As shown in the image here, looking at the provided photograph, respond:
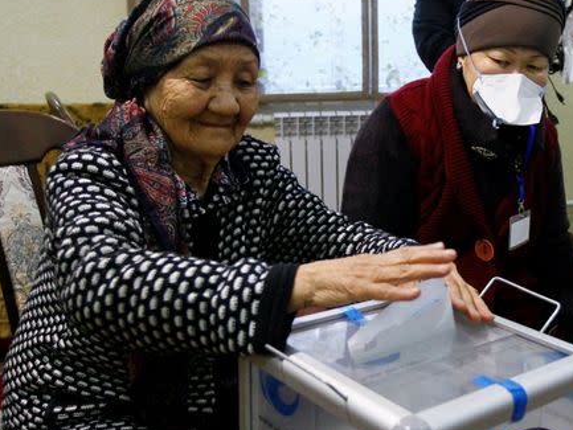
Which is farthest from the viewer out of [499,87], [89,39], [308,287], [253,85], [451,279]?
[89,39]

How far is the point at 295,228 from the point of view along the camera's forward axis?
3.72 ft

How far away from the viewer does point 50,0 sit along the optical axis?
3294 mm

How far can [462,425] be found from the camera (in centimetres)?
58

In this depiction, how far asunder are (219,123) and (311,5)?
254cm

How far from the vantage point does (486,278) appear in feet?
4.61

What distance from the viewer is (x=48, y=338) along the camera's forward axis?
1.00m

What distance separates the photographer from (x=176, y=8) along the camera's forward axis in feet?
3.21

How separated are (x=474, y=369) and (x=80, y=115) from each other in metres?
2.70

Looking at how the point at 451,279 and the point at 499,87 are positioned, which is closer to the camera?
the point at 451,279

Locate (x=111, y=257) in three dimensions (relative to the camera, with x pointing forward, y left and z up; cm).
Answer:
(81, 19, -5)

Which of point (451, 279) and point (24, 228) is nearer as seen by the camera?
point (451, 279)

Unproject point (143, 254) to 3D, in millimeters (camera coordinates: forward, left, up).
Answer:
(811, 156, -45)

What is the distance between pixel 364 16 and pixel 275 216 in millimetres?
2539

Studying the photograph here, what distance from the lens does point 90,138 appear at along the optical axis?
1014 millimetres

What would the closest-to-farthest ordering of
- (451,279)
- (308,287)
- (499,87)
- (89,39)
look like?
(308,287) → (451,279) → (499,87) → (89,39)

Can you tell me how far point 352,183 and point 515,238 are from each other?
1.16 ft

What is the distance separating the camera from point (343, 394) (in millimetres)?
621

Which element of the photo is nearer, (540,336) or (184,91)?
(540,336)

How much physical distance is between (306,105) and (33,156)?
2.27 m

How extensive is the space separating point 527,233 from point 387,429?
97 centimetres

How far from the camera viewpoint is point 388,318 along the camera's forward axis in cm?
77

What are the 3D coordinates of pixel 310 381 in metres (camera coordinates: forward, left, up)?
(0.66, -0.02, -0.16)
